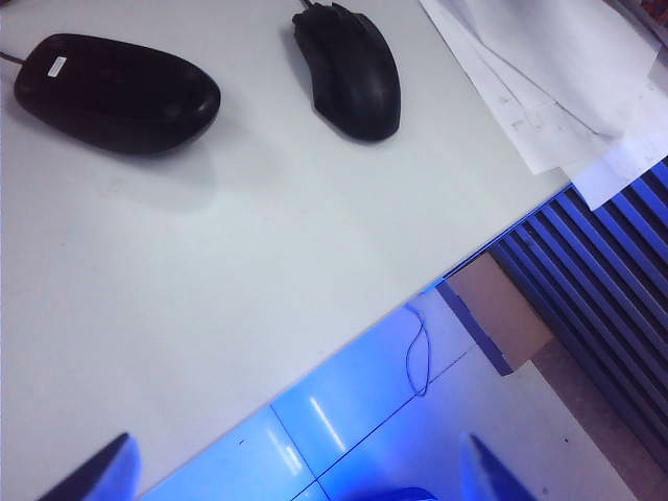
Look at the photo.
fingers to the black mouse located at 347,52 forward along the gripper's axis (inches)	11.2
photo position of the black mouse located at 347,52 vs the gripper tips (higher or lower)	higher
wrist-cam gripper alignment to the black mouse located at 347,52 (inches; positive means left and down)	-0.4, -1.6
